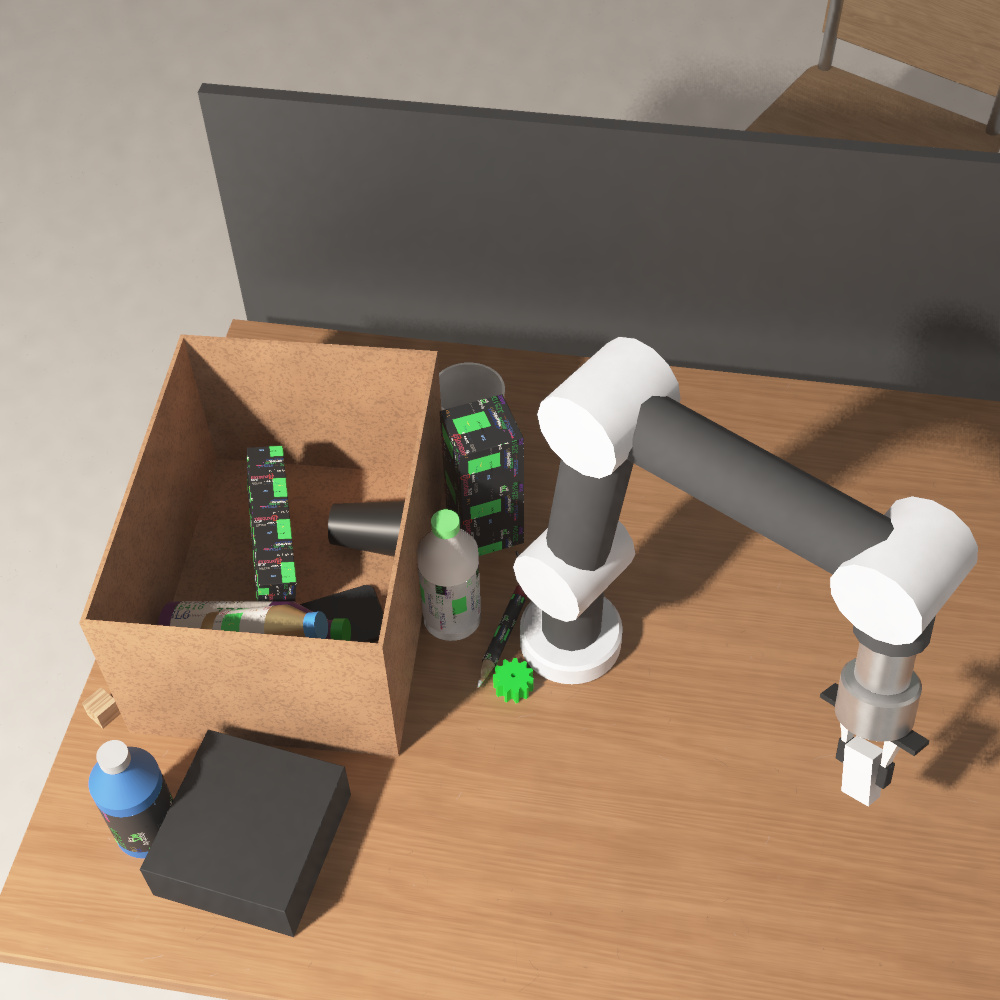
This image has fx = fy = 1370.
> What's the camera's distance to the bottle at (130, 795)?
~1.33 metres
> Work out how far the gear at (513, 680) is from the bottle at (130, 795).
~0.43 metres
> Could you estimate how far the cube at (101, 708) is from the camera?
~1.50 metres
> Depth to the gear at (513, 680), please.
~1.52 metres
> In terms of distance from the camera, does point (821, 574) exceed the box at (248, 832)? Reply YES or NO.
YES
